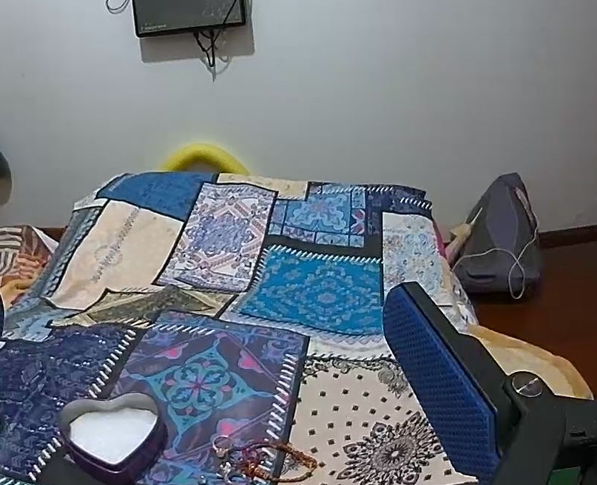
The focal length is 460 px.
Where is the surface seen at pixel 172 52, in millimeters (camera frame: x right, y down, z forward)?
(-440, -684, 1496)

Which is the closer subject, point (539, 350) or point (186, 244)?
point (539, 350)

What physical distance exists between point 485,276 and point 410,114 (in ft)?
2.10

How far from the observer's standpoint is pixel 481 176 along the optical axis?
1.72 metres

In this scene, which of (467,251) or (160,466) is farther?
(467,251)

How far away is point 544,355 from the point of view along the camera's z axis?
536 mm

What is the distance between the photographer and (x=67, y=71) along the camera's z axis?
1.51 m

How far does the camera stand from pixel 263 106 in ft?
5.22

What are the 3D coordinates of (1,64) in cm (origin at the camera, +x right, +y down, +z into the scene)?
(-119.9, -70.8, 147.6)

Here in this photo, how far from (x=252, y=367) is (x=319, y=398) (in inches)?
3.36

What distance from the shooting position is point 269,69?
1531 mm

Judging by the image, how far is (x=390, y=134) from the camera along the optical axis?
5.392ft

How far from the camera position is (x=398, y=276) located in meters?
0.83

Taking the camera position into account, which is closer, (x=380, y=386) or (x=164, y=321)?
(x=380, y=386)

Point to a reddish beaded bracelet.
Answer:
(277, 456)

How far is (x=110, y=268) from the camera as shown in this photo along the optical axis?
78.5 centimetres

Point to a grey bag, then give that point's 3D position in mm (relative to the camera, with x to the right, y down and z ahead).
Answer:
(498, 239), at (723, 18, 1531)

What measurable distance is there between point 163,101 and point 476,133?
47.45 inches

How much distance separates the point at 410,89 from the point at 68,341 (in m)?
1.43
